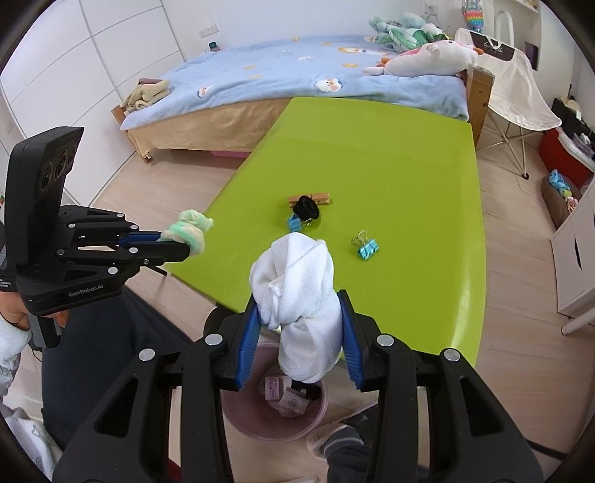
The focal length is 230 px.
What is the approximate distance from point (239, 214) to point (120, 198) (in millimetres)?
1512

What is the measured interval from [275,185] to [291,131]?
17.8cm

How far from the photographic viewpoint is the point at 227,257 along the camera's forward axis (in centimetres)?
31.5

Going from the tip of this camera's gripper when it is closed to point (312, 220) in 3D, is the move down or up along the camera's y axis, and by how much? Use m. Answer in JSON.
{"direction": "up", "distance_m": 0.065}

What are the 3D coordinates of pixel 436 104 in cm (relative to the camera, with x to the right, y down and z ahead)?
(36.0, -35.5, 43.5)

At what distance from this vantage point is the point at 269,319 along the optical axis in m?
0.103

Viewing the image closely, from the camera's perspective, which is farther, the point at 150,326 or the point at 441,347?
the point at 150,326

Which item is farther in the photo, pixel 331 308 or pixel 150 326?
pixel 150 326

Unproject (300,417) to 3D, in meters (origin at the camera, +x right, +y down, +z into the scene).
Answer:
(0.007, 0.432, 0.438)

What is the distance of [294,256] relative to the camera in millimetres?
103

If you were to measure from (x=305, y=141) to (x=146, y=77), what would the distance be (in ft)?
7.139

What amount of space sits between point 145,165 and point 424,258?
185.6 cm

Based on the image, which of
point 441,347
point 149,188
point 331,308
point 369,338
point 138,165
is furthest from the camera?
point 138,165

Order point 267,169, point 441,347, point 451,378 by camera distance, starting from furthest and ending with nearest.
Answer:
point 267,169 > point 441,347 > point 451,378

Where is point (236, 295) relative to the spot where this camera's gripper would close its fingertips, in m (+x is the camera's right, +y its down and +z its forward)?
(-0.079, 0.033, 0.150)

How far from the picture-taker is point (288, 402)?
17.89 inches

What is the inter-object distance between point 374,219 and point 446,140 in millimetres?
291

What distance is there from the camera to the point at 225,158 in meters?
1.173

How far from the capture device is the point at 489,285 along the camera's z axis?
0.544 metres

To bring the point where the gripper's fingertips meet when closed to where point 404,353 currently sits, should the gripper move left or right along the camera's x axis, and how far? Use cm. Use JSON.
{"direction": "right", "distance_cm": 3.6}

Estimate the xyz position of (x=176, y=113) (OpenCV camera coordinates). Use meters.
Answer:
(-0.565, -0.594, 0.836)

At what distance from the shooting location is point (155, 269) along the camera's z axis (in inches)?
30.91

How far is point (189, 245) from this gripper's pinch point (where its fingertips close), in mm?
103

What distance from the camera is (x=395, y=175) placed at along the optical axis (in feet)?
1.134

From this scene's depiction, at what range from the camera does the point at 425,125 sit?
16.37 inches

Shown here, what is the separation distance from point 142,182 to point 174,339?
1393 millimetres
